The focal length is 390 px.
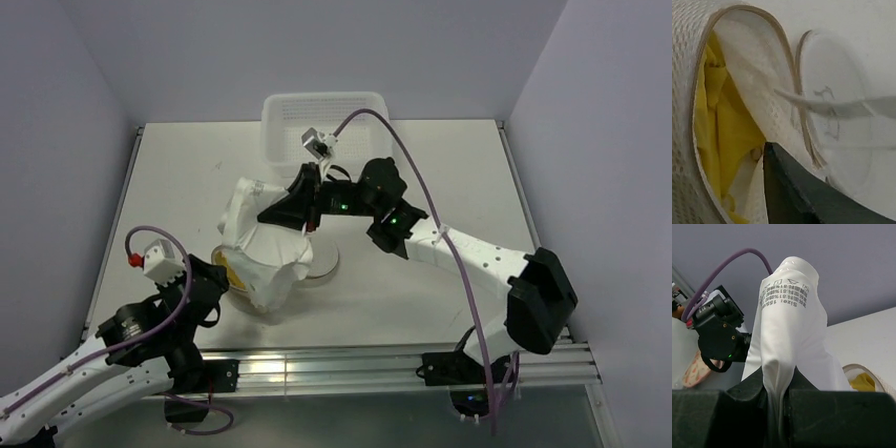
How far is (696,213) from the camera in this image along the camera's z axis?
0.182 meters

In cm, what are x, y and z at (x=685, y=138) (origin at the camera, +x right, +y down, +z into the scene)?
(-4.2, 1.1, 16.3)

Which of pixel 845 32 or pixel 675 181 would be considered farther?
pixel 845 32

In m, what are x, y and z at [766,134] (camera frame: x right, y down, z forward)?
(-0.012, 0.015, 0.267)

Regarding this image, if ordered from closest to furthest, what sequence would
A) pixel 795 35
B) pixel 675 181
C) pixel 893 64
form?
pixel 675 181, pixel 795 35, pixel 893 64

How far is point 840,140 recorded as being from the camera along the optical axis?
400 millimetres

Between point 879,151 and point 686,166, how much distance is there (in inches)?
12.42

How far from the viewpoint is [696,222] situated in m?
0.187

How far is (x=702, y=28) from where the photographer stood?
6.65 inches

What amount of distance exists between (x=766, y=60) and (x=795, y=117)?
5.3cm

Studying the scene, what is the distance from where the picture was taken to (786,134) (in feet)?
0.890

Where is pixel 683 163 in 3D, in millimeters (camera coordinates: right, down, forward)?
(-44, 23, 168)

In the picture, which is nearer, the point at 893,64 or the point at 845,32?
the point at 845,32

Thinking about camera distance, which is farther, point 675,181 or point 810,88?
point 810,88

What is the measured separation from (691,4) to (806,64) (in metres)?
0.208

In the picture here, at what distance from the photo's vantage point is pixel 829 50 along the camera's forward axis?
41.0cm

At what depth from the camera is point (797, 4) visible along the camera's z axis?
390 millimetres

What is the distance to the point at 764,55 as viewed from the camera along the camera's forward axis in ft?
0.784

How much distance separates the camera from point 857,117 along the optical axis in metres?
0.421

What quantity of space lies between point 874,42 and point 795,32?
0.118 metres

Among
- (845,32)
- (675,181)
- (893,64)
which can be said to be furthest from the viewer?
(893,64)

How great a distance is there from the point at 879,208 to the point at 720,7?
1.073ft
